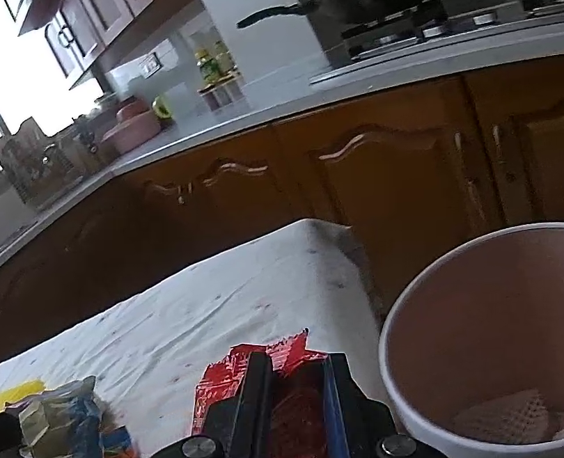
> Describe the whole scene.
A tilted view of a kitchen shows brown wooden cabinets under a light countertop, with a black pan on a stove and various items near a bright window. In front is a surface with a whitish cover, where a black gripper is at a crumpled red wrapper. Other crumpled packaging lies on the left, and a large open round container with a pale rim stands on the right.
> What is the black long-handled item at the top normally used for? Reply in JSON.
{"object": "pan", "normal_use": "cooking food on a stove"}
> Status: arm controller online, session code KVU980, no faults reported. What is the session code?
The session code is KVU980.
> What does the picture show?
A black gripper at a crumpled red wrapper on a white-covered surface in a kitchen, beside a large round open container.
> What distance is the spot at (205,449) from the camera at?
About 7.6 cm.
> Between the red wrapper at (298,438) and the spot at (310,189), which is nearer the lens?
The red wrapper at (298,438).
